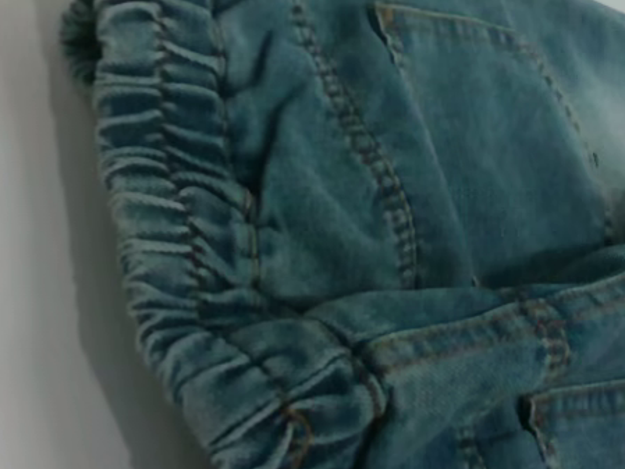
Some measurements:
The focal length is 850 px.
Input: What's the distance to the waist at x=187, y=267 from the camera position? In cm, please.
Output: about 22.3 centimetres
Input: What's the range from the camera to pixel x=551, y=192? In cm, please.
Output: about 36.1 centimetres
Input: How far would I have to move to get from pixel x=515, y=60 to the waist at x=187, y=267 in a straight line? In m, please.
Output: about 0.214 metres
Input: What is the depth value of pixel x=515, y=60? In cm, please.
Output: about 37.9 centimetres
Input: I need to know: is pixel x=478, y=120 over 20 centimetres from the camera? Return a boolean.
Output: true
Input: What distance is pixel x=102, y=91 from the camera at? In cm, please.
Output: about 22.1 centimetres
